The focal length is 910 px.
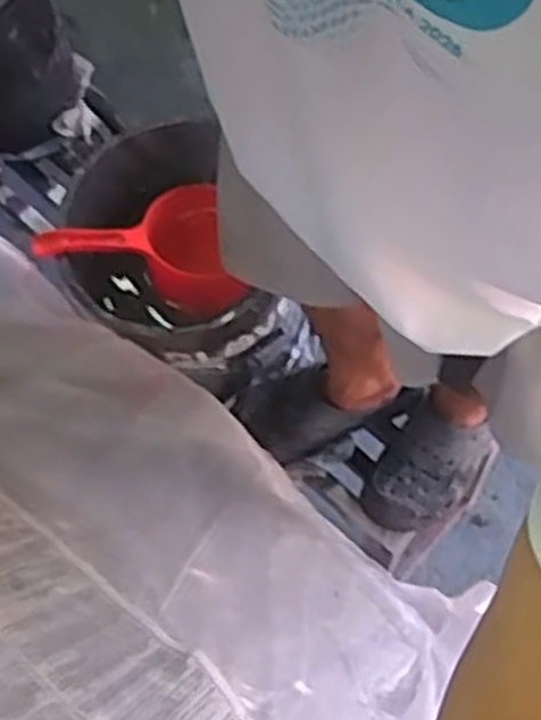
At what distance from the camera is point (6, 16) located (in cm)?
129.3

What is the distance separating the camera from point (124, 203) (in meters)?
1.175

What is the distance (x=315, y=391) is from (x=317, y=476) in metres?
0.128

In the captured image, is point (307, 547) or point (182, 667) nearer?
point (182, 667)

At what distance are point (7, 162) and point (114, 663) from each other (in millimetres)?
1217

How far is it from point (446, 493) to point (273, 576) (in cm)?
53.0

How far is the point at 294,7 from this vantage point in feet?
1.045

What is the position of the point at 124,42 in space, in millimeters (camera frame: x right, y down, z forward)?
(-391, -859, 2438)

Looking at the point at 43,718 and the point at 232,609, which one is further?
the point at 232,609

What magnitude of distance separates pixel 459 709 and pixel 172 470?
0.506 m

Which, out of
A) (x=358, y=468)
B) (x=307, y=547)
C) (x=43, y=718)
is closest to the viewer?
(x=43, y=718)

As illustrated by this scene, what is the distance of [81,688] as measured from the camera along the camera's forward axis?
459 millimetres

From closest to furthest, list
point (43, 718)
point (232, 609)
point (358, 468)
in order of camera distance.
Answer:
1. point (43, 718)
2. point (232, 609)
3. point (358, 468)

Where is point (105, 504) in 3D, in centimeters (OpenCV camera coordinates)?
(-11.2, 9.9, 64.5)

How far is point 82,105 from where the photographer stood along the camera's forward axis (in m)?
1.549

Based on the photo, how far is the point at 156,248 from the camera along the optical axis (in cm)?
116.6

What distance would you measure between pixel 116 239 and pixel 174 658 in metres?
0.716

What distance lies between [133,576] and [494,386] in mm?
338

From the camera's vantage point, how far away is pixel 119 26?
8.041ft

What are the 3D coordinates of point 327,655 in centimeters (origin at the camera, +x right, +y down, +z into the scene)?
(4.3, 21.4, 67.3)

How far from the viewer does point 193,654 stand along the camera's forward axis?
53.2 cm

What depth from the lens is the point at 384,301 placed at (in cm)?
54.2
